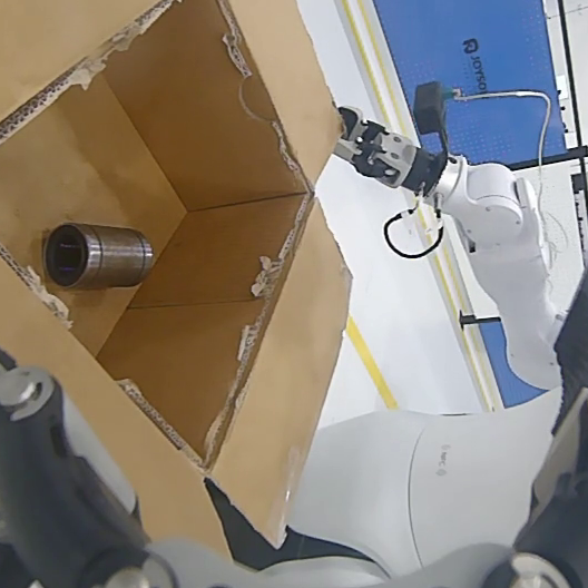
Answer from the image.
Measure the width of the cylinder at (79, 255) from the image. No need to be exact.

I'd say 5 cm.

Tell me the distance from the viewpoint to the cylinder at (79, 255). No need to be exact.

It's about 42 cm away.

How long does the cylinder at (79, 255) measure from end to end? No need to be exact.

About 8 cm, I think.

